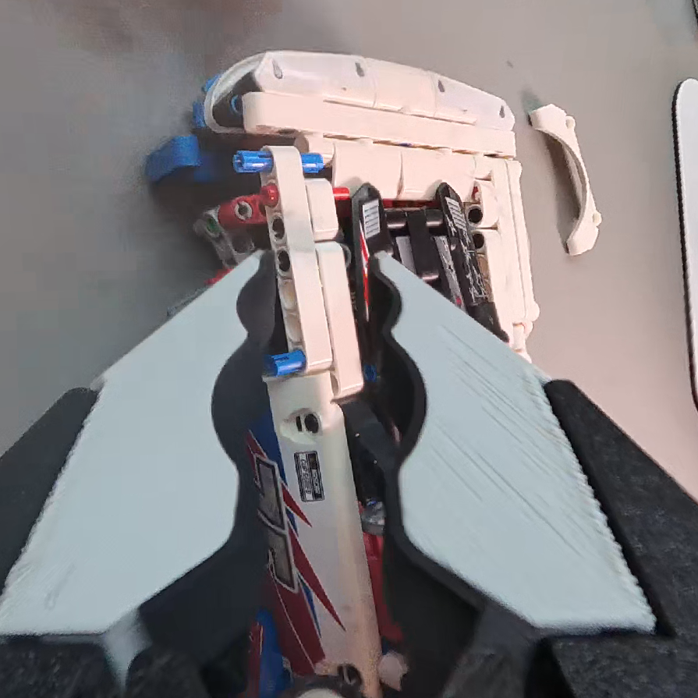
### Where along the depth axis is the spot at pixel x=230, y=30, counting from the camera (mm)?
Close to 193 millimeters.

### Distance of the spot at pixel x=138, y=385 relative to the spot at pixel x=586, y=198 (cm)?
I'd say 27.3 centimeters.

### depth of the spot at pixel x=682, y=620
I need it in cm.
6.6 centimeters or so.

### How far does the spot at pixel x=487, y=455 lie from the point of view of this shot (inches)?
Looks like 3.3 inches.

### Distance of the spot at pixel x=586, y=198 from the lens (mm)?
It's 309 millimeters away.

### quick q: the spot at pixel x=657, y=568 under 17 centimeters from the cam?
yes

